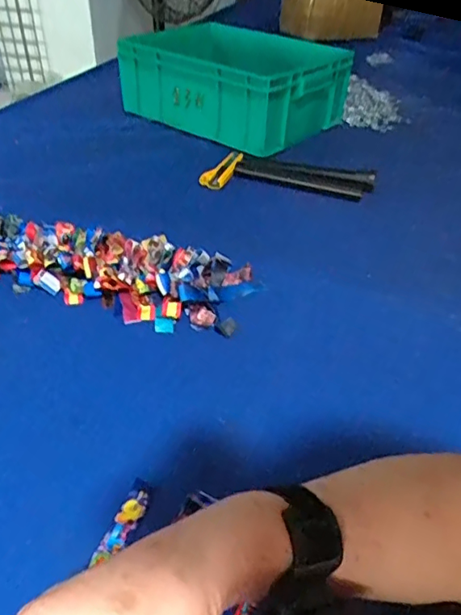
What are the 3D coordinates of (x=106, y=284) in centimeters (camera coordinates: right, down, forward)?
(-14.5, -2.7, 62.0)

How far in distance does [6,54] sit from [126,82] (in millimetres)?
1103

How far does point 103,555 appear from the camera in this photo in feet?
1.316

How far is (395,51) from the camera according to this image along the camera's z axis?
1.367m

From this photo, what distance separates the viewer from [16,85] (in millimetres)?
2018

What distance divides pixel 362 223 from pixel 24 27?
64.85 inches

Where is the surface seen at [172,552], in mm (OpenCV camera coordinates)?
(-26, 109, 233)

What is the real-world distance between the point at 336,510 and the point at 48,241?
0.547 metres

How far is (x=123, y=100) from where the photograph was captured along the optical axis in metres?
1.200

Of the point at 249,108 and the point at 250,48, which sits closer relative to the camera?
the point at 249,108

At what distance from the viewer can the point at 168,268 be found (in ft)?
2.186

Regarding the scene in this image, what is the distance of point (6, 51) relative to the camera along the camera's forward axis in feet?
6.435

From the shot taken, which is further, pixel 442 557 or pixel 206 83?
pixel 206 83

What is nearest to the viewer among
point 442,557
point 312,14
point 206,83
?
point 442,557

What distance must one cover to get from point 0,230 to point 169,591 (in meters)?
0.625

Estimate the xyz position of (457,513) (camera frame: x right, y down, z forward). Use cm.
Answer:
(14.0, 12.8, 32.7)

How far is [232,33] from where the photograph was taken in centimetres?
116.3

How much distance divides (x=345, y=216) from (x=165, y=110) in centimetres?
51.2

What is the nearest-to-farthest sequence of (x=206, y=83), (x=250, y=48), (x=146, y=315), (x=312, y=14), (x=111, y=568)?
1. (x=111, y=568)
2. (x=146, y=315)
3. (x=206, y=83)
4. (x=250, y=48)
5. (x=312, y=14)

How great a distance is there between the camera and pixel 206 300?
622 millimetres

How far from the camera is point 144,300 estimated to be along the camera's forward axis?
0.633 m

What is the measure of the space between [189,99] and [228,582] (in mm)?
1002

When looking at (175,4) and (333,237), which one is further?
(175,4)
